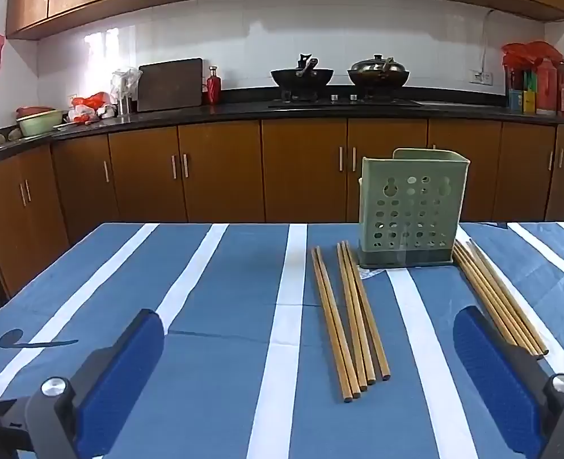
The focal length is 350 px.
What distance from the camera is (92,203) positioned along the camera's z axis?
5.308 feet

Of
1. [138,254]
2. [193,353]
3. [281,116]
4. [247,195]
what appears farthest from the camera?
[247,195]

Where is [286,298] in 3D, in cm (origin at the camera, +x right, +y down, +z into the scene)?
(0.5, 7.6, 37.8)

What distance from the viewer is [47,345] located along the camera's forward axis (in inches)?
11.50

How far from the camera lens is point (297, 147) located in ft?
4.854

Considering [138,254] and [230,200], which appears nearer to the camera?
[138,254]

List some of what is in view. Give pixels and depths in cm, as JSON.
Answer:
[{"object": "blue striped tablecloth", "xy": [199, 413], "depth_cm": 23.3}, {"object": "dark kitchen counter", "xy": [369, 109], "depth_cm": 140.5}, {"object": "green perforated utensil holder", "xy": [412, 212], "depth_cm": 39.8}]

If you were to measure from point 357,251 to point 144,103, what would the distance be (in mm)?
1869

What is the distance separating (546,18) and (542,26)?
0.439ft

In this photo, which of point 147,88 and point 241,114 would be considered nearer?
point 241,114

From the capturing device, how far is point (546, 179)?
146.1cm

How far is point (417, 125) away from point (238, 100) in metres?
1.021

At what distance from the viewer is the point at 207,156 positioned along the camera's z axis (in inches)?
59.32

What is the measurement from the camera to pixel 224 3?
171.8 centimetres

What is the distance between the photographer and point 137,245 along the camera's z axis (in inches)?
20.42

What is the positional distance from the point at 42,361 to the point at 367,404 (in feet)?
1.000

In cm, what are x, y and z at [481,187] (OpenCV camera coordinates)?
(97.6, -20.3, 150.5)

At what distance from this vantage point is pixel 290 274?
1.400ft
